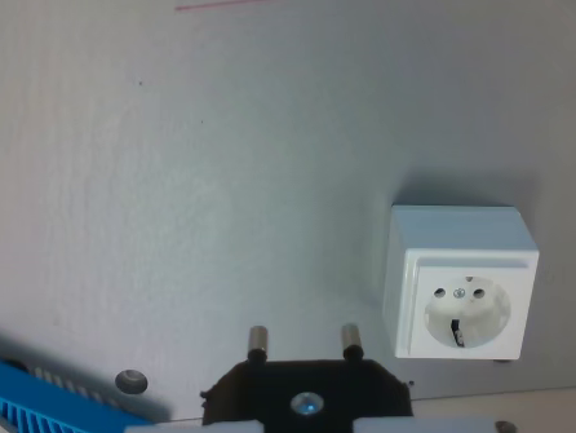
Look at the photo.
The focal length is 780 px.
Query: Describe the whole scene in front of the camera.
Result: A white, box-shaped power socket with a round recess sits on a plain grey surface, towards the right. At the bottom edge is a black gripper part with two metal-tipped prongs, and a blue ridged object is partly visible in the lower left corner. A short red line runs along the surface near the top.
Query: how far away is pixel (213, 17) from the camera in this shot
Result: approximately 13.9 inches
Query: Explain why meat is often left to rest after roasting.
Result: Resting lets the juices settle through the meat, so less of them run out when it is carved.
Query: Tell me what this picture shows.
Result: The picture shows a white power socket on a grey surface, with a black two-pronged gripper at the bottom edge and part of a blue ridged object in the corner.
